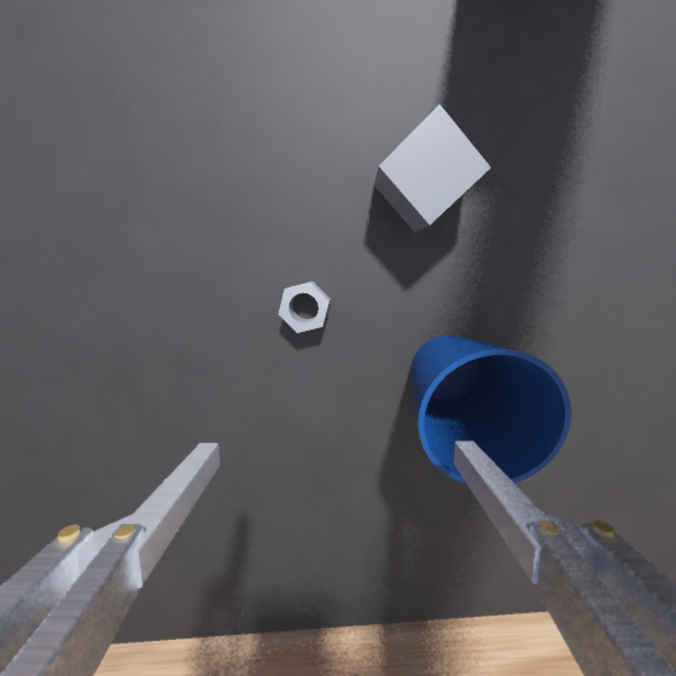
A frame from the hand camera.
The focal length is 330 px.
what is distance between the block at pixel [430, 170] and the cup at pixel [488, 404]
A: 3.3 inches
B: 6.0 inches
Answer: B
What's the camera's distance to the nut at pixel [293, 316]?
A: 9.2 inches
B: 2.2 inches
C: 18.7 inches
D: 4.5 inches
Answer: A
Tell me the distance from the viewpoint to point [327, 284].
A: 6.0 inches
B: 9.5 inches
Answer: B
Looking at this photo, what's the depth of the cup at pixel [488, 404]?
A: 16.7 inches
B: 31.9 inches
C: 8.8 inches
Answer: C
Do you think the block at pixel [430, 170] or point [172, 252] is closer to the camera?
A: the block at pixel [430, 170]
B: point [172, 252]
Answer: A
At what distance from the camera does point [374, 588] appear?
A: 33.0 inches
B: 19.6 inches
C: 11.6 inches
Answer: C
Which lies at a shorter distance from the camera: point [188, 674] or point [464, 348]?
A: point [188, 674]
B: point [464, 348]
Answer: B
